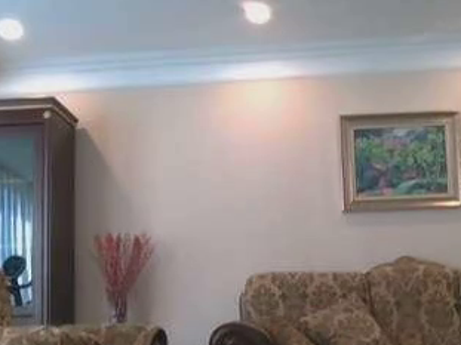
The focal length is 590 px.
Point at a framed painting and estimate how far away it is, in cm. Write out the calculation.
Pixel: (403, 162)
Endpoints: (401, 112), (405, 209)
Span in pixels = √((405 − 401)² + (209 − 112)²) = 97 px
Actual span ≈ 64.1 cm
Distance from the camera = focal length × actual span / span in pixels = 590 × 64.1 / 97 = 389.9 cm
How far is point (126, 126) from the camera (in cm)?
396.7
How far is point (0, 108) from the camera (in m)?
3.542
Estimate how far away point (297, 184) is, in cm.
385.1
